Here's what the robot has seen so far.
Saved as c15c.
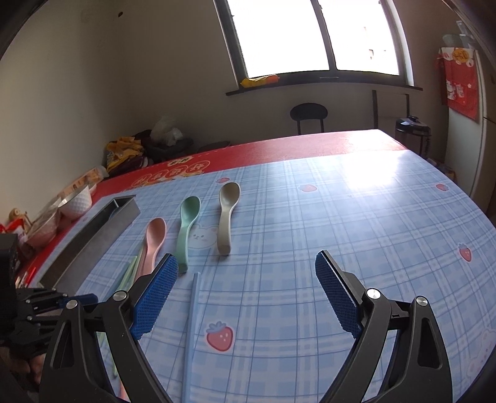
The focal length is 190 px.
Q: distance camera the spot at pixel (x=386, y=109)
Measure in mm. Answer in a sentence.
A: Seen from the camera, the spot at pixel (x=386, y=109) lies at a depth of 994 mm.
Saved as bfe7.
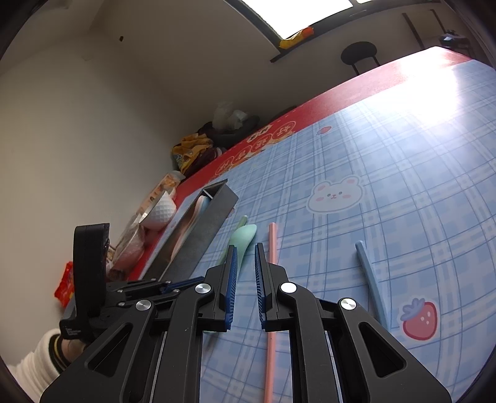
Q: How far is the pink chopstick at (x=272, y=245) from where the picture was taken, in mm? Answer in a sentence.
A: The camera is separated from the pink chopstick at (x=272, y=245) by 194 mm.
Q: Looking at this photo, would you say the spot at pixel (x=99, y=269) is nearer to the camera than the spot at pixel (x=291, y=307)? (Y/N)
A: N
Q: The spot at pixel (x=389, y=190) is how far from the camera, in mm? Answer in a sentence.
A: The spot at pixel (x=389, y=190) is at a depth of 138 mm.
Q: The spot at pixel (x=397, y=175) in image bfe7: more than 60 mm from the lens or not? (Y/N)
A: Y
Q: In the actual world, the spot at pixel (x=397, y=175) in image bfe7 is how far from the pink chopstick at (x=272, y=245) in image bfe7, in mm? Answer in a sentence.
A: In the real scene, the spot at pixel (x=397, y=175) in image bfe7 and the pink chopstick at (x=272, y=245) in image bfe7 are separated by 148 mm, point to point.
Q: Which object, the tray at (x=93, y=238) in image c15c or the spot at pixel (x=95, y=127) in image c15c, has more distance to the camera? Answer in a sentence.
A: Of the tray at (x=93, y=238) in image c15c and the spot at pixel (x=95, y=127) in image c15c, the more remote from the camera is the spot at pixel (x=95, y=127) in image c15c.
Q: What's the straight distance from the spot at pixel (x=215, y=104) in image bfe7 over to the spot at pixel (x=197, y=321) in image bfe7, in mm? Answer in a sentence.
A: The distance of the spot at pixel (x=215, y=104) in image bfe7 from the spot at pixel (x=197, y=321) in image bfe7 is about 1444 mm.
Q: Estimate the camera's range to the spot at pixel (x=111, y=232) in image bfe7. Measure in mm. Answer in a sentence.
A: The range from the camera to the spot at pixel (x=111, y=232) in image bfe7 is 752 mm.
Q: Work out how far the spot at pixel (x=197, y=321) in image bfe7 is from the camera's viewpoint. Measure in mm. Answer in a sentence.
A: Seen from the camera, the spot at pixel (x=197, y=321) in image bfe7 lies at a depth of 62 mm.
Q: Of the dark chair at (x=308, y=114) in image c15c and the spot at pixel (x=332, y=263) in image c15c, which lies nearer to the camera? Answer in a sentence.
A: Out of the dark chair at (x=308, y=114) in image c15c and the spot at pixel (x=332, y=263) in image c15c, closest to the camera is the spot at pixel (x=332, y=263) in image c15c.
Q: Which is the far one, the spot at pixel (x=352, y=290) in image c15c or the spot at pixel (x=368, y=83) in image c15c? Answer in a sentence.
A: Between the spot at pixel (x=352, y=290) in image c15c and the spot at pixel (x=368, y=83) in image c15c, the object deeper in the scene is the spot at pixel (x=368, y=83) in image c15c.
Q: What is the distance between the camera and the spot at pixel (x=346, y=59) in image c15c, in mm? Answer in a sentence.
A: The spot at pixel (x=346, y=59) in image c15c lies at roughly 963 mm from the camera.
